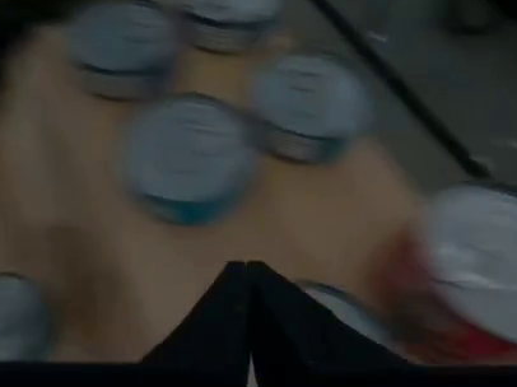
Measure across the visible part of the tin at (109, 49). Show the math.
True size ≈ 7.9 cm
Opposite edges: (69, 52), (177, 46)
Size in pixels = √((177 - 69)² + (52 - 46)²) = 108 px
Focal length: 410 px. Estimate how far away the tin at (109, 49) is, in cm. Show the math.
Depth = focal length × true size / size in pixels = 410 × 7.9 / 108 = 30.0 cm
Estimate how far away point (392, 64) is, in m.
1.688
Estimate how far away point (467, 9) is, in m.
1.864
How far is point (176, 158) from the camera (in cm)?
25.6
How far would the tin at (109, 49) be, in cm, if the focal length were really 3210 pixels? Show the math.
Depth = focal length × true size / size in pixels = 3210 × 7.9 / 108 = 234.8 cm
